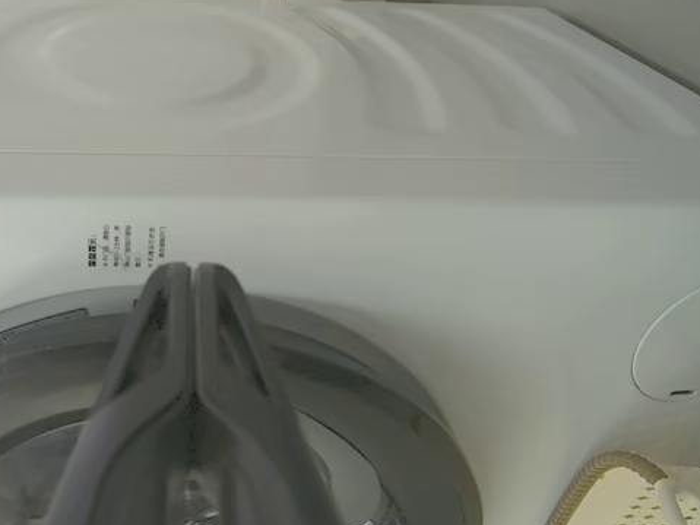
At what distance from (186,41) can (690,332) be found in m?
0.385

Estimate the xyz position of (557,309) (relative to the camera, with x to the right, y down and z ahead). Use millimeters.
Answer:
(117, 25, 465)

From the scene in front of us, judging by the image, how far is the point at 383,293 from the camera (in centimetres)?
42.7

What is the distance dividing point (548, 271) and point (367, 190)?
4.70 inches

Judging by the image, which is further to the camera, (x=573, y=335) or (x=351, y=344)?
(x=573, y=335)

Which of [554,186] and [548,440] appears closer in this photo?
[554,186]

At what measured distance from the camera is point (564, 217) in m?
0.424

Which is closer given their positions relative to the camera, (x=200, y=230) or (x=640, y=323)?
(x=200, y=230)

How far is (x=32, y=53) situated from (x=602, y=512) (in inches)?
20.19

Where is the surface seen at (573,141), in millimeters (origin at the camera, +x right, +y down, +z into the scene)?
(135, -77, 480)

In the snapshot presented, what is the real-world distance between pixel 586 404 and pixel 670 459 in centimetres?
9.2

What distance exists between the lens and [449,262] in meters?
0.424

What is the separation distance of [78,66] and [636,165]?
14.06 inches

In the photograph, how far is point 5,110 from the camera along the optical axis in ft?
1.319

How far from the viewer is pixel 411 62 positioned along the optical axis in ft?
1.830

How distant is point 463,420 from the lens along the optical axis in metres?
0.506

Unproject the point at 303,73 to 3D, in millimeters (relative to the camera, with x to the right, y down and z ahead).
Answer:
(-31, -135, 512)

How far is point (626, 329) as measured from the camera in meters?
0.488

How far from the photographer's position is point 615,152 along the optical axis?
1.556 feet

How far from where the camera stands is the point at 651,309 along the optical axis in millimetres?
482

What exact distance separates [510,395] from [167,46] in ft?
1.105
